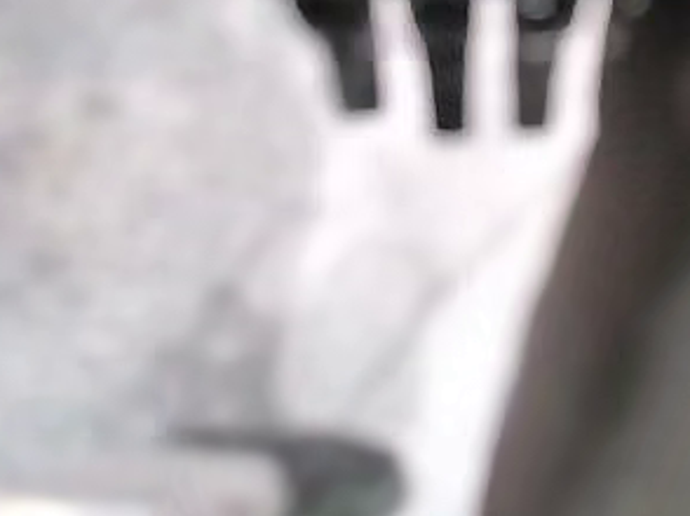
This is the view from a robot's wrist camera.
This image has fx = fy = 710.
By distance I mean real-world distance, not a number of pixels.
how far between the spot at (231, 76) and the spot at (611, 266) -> 22.4 in
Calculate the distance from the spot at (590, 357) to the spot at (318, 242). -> 19.9 in
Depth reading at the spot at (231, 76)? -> 23.8 in
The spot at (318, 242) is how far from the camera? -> 22.8 in
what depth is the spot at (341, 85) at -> 5.3 in
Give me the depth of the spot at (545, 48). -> 4.6 in
